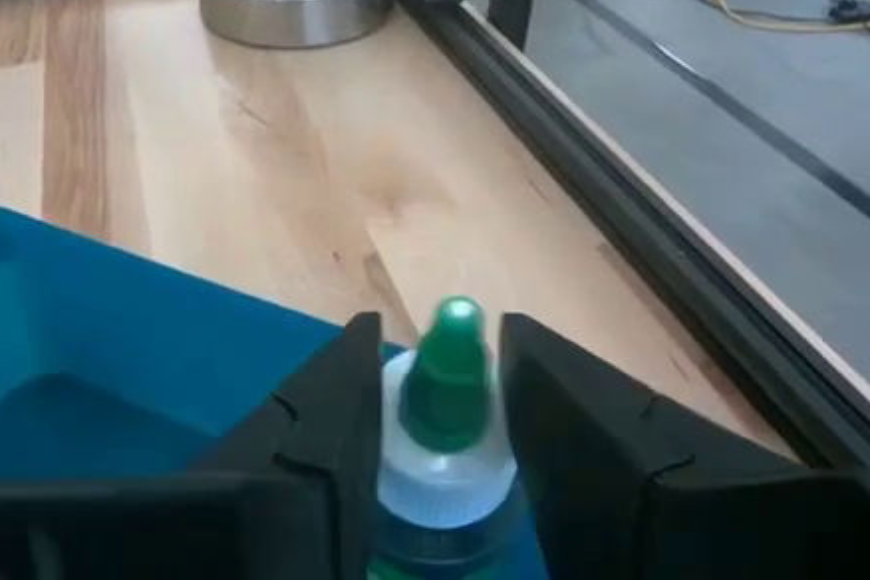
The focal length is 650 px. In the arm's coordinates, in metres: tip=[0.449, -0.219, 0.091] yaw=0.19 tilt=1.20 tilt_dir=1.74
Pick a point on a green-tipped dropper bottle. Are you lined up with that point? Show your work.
Green-tipped dropper bottle: at (437, 422)
Spot straight below the gripper: (393, 570)
Error right in the image ≈ -0.003 m
Error up in the image ≈ -0.021 m (measured in the arm's xy plane; from this camera angle, the point appears above the landing spot)
Image right, in the arm's axes = (cos(yaw), sin(yaw)) = (cos(0.19), sin(0.19)) = (0.982, 0.189)
Image up, in the arm's axes = (-sin(yaw), cos(yaw)) = (-0.189, 0.982)
Move = error right × image right + error up × image up = -0.003 × (0.982, 0.189) + (-0.021) × (-0.189, 0.982) = (0.001, -0.021) m
New position = tip + move = (0.449, -0.219) + (0.001, -0.021) = (0.450, -0.240) m
Length of the move = √(0.001² + (-0.021)²) = 0.021 m
Lined up (within 0.02 m)? 0.021 ≥ 0.02, so no
